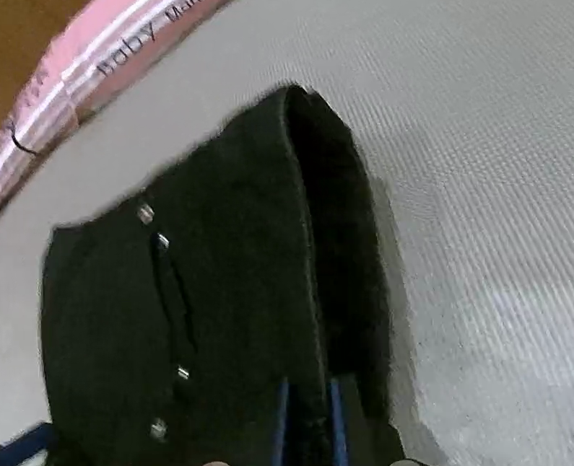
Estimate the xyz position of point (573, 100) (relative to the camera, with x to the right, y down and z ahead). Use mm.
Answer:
(136, -68, 177)

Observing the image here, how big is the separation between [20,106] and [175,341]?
576 mm

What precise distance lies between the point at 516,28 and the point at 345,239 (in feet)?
0.564

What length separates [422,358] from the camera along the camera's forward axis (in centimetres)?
16.4

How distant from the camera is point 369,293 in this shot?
0.584 feet

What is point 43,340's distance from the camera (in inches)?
11.19

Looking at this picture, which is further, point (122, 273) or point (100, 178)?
point (100, 178)

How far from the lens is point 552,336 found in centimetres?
13.8

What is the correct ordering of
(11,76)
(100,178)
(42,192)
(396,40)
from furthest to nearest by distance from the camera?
(11,76) > (42,192) > (100,178) > (396,40)

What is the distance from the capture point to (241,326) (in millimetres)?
157

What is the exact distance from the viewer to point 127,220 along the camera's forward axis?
238 millimetres

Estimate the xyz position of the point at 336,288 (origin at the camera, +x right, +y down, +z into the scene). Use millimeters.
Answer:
(18, 21, 166)

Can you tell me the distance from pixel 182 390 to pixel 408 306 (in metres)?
0.101

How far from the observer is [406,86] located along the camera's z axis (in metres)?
0.245

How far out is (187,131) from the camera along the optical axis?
1.215 ft

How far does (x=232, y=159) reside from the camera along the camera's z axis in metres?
0.178

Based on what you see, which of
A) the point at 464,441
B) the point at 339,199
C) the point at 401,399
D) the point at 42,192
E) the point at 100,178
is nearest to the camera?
the point at 464,441

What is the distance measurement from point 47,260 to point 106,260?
9.7 cm

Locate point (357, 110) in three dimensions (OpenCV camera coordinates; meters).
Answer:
(0.041, -0.074, 0.259)

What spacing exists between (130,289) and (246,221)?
0.094 meters

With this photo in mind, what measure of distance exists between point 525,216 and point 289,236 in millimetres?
100

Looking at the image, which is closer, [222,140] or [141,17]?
[222,140]

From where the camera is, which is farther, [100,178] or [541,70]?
[100,178]
